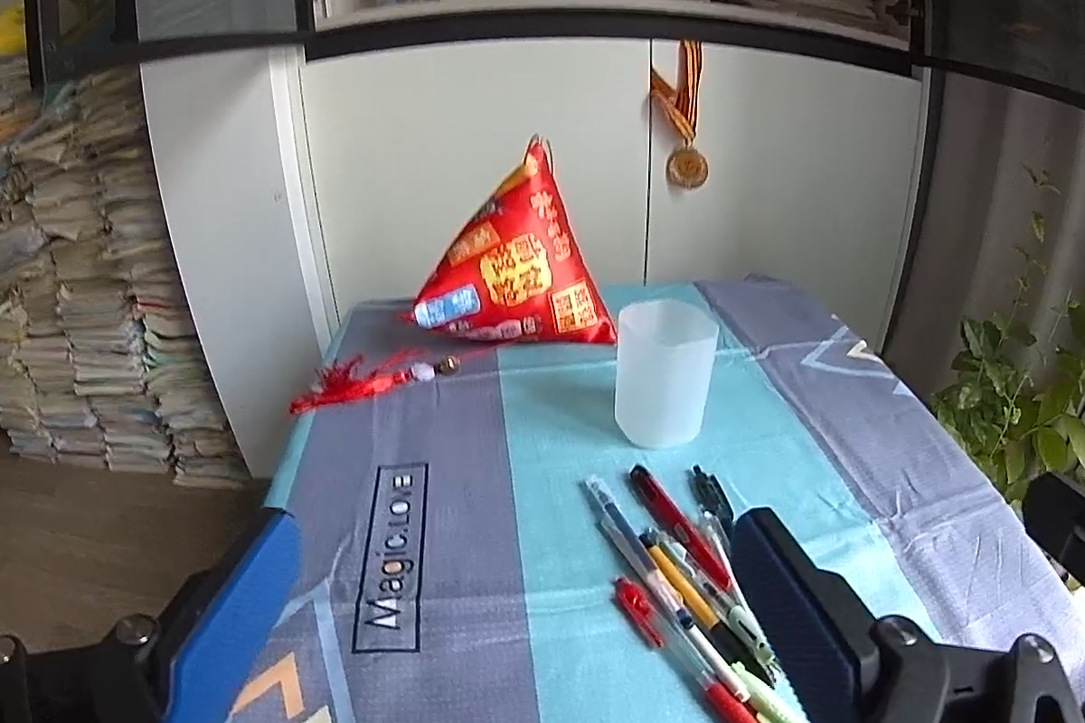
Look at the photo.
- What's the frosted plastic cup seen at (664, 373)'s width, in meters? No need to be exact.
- Around 0.07 meters
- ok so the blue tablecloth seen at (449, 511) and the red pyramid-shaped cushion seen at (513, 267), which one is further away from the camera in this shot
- The red pyramid-shaped cushion
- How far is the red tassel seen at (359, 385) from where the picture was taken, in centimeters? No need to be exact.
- Around 49 centimeters
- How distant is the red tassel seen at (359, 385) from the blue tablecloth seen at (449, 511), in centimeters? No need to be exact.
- Around 18 centimeters
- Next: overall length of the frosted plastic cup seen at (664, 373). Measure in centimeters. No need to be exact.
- Around 12 centimeters
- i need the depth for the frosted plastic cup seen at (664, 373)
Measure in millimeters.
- Around 385 millimeters
